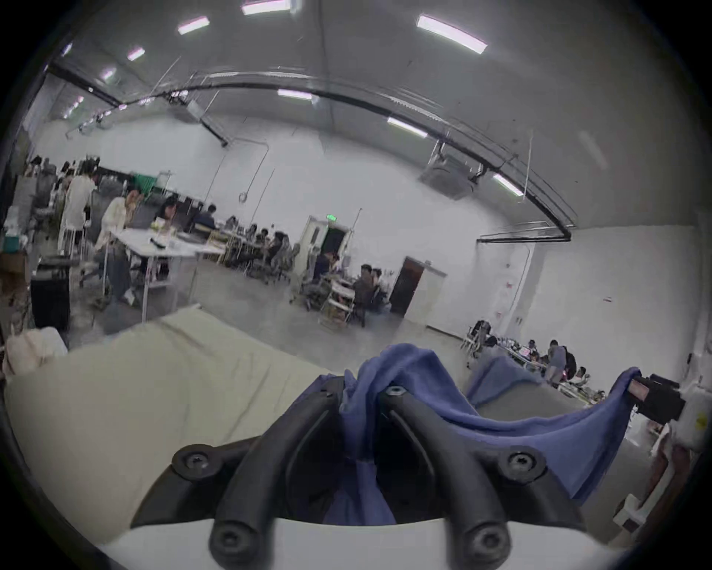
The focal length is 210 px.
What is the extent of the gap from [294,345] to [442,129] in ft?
18.482

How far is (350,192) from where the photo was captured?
6769mm

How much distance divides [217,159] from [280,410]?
9.428 m

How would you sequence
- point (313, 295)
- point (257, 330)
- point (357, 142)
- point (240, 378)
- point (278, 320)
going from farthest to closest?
point (357, 142) > point (313, 295) > point (278, 320) > point (257, 330) > point (240, 378)

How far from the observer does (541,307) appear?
18.282 feet

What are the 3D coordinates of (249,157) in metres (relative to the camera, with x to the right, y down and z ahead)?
(-4.042, -4.845, 6.404)

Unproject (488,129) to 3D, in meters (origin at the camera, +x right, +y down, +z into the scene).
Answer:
(3.016, -3.556, 3.312)

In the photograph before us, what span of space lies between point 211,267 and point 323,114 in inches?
202.83

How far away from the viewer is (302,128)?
6368 millimetres

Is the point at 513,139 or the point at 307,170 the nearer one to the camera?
the point at 513,139

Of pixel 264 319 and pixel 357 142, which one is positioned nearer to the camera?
pixel 264 319

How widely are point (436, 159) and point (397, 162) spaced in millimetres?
4022

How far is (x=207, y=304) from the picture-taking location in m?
2.372

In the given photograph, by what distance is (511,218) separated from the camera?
6.629m

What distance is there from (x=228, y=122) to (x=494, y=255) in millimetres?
12283

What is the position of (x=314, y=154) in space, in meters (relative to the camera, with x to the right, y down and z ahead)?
(-1.510, -4.709, 6.537)

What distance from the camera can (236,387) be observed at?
0.756 m

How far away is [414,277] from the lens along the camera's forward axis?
7216mm

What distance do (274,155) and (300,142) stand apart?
1056 mm

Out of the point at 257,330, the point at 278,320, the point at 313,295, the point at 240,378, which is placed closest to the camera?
the point at 240,378

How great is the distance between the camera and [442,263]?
714.8 cm

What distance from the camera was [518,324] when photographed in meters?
6.142

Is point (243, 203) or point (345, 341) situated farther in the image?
point (243, 203)
